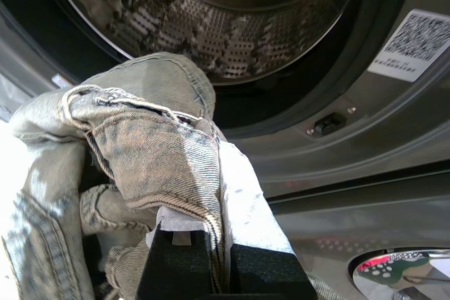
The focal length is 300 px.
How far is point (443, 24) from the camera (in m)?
0.228
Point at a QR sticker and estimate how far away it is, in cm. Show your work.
Position in the image: (418, 42)
Edge pixels: (398, 25), (434, 61)
Size in pixels = sqrt((434 - 398)^2 + (61 - 25)^2) = 51 px
Real size: about 4.4 cm
Distance from the camera = focal length * real size / size in pixels = 300 * 4.4 / 51 = 25.9 cm
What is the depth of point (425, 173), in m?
0.342
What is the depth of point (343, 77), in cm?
30.5
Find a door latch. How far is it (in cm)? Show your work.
Position in the image: (327, 123)
Edge pixels: (315, 131), (343, 116)
Size in pixels = sqrt((343 - 315)^2 + (131 - 116)^2) = 32 px
Real size: about 3.7 cm
Distance from the camera = focal length * real size / size in pixels = 300 * 3.7 / 32 = 34.7 cm
